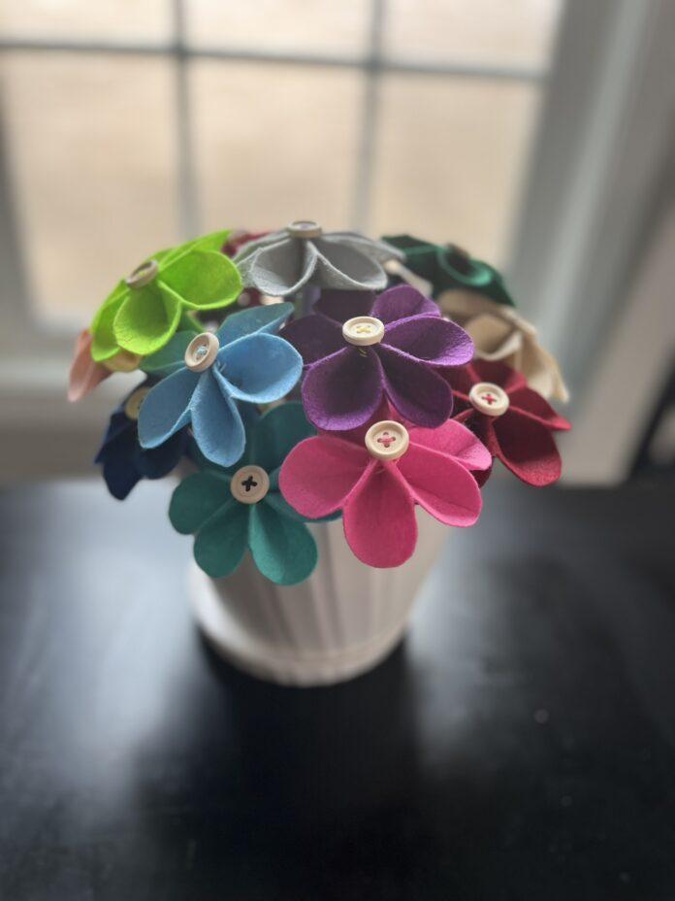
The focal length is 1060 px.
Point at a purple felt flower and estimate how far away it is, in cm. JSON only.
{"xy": [377, 356], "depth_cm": 37.4}
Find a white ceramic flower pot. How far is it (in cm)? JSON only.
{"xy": [314, 611], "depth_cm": 43.9}
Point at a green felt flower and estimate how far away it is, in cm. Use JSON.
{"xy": [248, 506], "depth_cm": 39.1}
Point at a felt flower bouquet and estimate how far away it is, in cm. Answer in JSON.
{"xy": [317, 391], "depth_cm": 36.7}
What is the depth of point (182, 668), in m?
0.50
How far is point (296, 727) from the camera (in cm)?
47.4
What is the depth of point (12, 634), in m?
0.51
